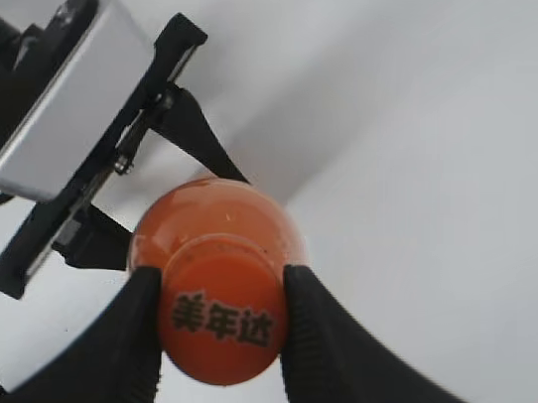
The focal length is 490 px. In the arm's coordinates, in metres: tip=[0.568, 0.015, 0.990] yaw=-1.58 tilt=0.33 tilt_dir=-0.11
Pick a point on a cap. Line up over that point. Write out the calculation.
Cap: at (221, 321)
Going straight down, the gripper lands at: (223, 304)
Offset right in the picture ≈ -0.001 m
Offset up in the picture ≈ 0.003 m
Picture right, in the arm's axes = (cos(yaw), sin(yaw)) = (cos(-1.58), sin(-1.58)) = (-0.009, -1.000)
Picture up, in the arm's axes = (-sin(yaw), cos(yaw)) = (1.000, -0.009)
Move = offset right · picture right + offset up · picture up = -0.001 · (-0.009, -1.000) + 0.003 · (1.000, -0.009) = (0.003, 0.001) m
New position = tip + move = (0.568, 0.015) + (0.003, 0.001) = (0.571, 0.016) m
Distance to move = √(0.003² + 0.001²) = 0.003 m
Lined up before the move (within 0.02 m)? 0.003 < 0.02, so yes
